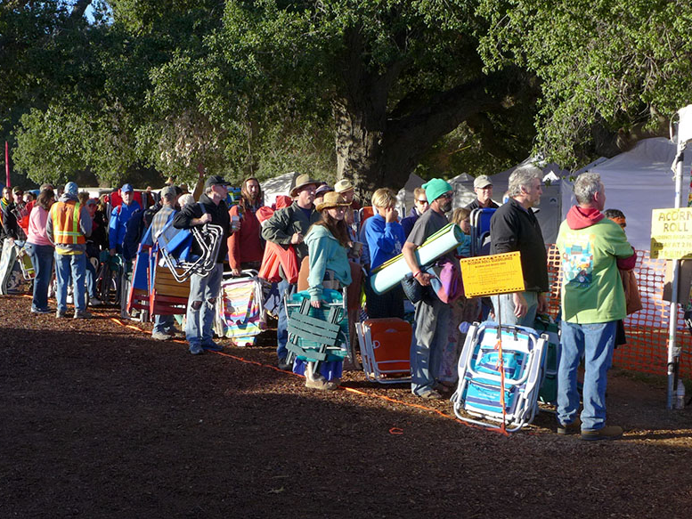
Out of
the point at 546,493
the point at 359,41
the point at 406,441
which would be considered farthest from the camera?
the point at 359,41

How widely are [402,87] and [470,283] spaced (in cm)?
1617

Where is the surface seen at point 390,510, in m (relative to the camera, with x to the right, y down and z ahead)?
(0.23, 1.28, 4.51)

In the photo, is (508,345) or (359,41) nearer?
(508,345)

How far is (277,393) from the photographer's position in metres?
7.25

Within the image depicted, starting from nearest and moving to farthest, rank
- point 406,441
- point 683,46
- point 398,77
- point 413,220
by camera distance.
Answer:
point 406,441
point 413,220
point 683,46
point 398,77

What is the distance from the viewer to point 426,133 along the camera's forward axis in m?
19.6

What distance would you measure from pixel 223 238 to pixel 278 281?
70cm

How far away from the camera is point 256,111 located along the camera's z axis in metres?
16.3

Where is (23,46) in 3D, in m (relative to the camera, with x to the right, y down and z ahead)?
(-6.29, -4.16, 17.59)

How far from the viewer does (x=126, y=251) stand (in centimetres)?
1172

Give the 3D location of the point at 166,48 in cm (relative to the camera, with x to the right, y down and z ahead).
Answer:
(-334, -393, 1665)

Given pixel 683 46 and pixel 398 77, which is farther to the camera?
pixel 398 77

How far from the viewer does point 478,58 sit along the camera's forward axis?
1872 centimetres

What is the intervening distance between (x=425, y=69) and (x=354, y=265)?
40.5 feet

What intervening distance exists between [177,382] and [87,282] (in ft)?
17.5

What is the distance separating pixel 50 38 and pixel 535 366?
14578mm

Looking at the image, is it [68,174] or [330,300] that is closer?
[330,300]

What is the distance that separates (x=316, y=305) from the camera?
7.17 metres

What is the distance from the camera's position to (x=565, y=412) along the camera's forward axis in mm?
6100

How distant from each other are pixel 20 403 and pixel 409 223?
4.11 metres

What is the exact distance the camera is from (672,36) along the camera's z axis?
11.7m

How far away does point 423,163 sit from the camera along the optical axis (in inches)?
1088
